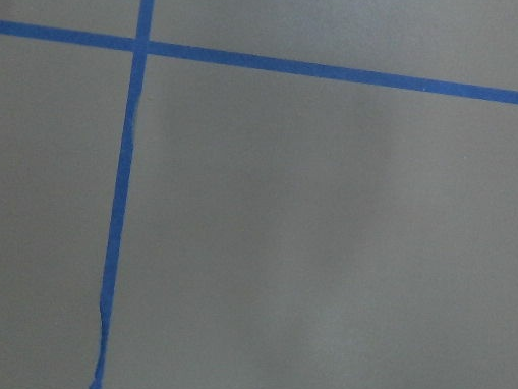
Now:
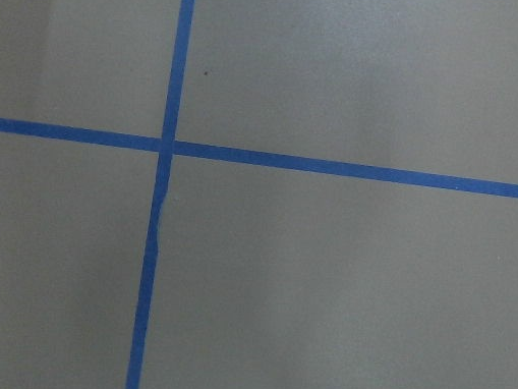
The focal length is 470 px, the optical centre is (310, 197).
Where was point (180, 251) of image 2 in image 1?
[155, 150]
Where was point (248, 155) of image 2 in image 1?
[223, 55]
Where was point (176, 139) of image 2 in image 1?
[150, 38]
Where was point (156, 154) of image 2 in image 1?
[130, 53]
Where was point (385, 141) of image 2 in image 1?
[358, 42]
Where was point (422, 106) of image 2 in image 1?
[396, 8]
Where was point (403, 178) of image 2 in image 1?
[376, 80]
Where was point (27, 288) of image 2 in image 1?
[4, 186]
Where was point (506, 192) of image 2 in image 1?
[478, 95]
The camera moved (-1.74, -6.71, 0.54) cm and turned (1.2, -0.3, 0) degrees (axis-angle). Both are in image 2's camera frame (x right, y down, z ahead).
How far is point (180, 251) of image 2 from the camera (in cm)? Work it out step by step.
Same point in image 1: (155, 150)
Lens distortion: small
With the camera's turn undone = (155, 150) rotated by (-1.2, 0.3, 0) degrees = (158, 160)
Shift in y = 160 - 251 = -91 px
Pixels from centre = 160 - 197 = -37 px
Depth = (focal length · move down - pixels from centre · move ahead) / shift = (470 · (-6.71) - (-37) · 0.54) / (-91) = (-3153.7 - (-19.98)) / (-91) = -3133.72 / (-91) = 34.4 cm
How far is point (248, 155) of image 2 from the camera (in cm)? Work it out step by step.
Same point in image 1: (223, 55)
Lens distortion: small
With the camera's turn undone = (223, 55) rotated by (-1.2, 0.3, 0) degrees = (226, 66)
Shift in y = 66 - 155 = -89 px
Pixels from centre = 66 - 197 = -131 px
Depth = (focal length · move down - pixels from centre · move ahead) / shift = (470 · (-6.71) - (-131) · 0.54) / (-89) = (-3153.7 - (-70.74)) / (-89) = -3082.96 / (-89) = 34.6 cm
